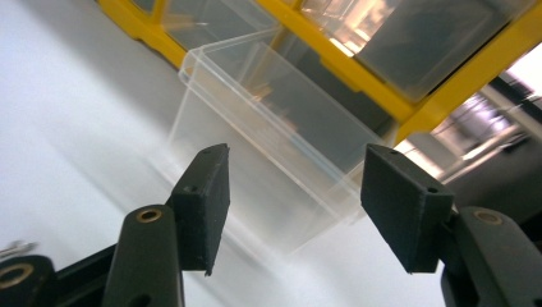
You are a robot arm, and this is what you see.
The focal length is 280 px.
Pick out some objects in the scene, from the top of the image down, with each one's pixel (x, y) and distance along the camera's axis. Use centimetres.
clear plastic bin: [192, 23]; 26.6 cm
yellow storage rack: [523, 33]; 15.5 cm
clear plastic bin: [413, 45]; 19.0 cm
clear plastic bin: [297, 156]; 13.5 cm
small metal object: [18, 248]; 13.3 cm

